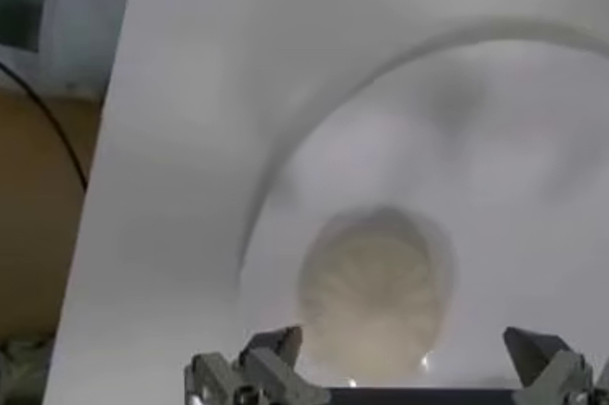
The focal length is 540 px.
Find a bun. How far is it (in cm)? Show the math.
Pixel: (374, 289)
Edge pixels: (297, 294), (449, 294)
Apparent size = 449 - 297 = 152 px
Physical size: about 9.1 cm
Depth = focal length * physical size / apparent size = 540 * 9.1 / 152 = 32.3 cm
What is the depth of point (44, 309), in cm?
98.9
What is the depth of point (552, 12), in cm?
32.7
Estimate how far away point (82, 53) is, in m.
0.79
